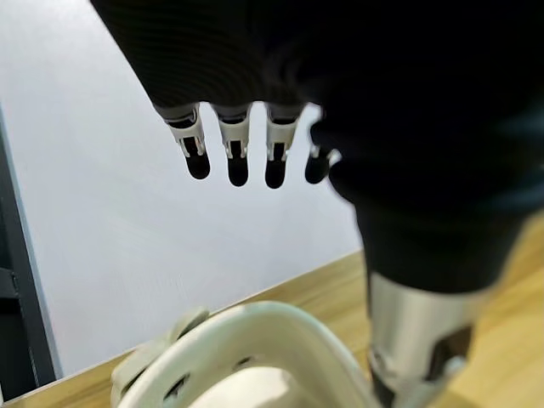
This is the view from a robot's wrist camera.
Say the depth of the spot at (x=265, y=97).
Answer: roughly 8.1 cm
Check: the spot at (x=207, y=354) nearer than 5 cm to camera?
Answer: no
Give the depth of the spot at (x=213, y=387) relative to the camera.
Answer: roughly 12.3 cm
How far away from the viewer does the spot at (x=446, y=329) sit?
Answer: roughly 6.6 cm
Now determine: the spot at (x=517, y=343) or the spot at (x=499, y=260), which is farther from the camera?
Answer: the spot at (x=517, y=343)
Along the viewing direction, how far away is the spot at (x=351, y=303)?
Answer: roughly 14.2 cm
